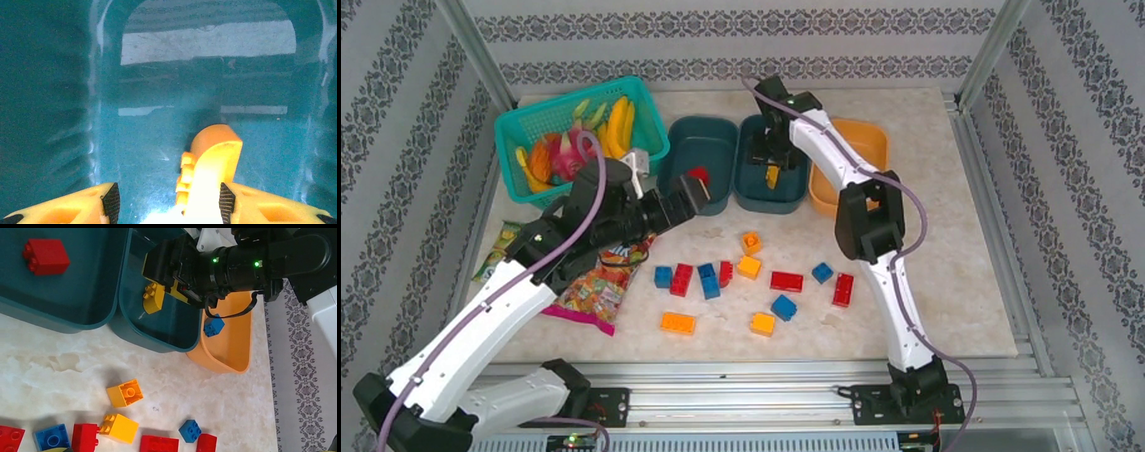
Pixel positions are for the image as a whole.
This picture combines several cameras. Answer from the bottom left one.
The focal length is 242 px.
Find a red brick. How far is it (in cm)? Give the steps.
Position in the image: (45, 256)
Edge pixels: (45, 239), (45, 275)
Apparent size = 275 - 239 = 36 px
Actual size ~ 4.3 cm
Depth = focal length * actual size / apparent size = 242 * 4.3 / 36 = 28.9 cm
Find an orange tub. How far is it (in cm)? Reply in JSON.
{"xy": [232, 356], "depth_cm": 57.5}
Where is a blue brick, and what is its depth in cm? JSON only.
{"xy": [214, 325], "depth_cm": 52.1}
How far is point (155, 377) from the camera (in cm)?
43.0
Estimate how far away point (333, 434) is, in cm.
67.3
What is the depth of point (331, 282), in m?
0.23
